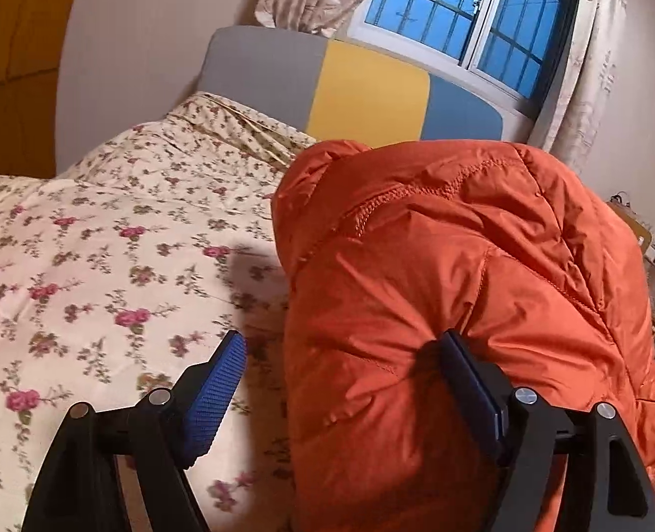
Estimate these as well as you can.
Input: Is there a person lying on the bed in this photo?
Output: No, there is no person visible on the bed.
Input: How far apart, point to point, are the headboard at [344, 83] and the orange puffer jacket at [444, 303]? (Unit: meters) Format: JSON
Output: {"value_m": 0.937}
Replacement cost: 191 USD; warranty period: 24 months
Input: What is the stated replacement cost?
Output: The stated replacement cost is 191 USD.
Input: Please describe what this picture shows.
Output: The picture shows a puffy, quilted orange item between black gripper fingers, with a bed covered in floral fabric, a multicoloured headboard and a curtained window behind it.
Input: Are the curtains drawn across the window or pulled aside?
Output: The curtains are pulled aside, leaving the window panes visible.
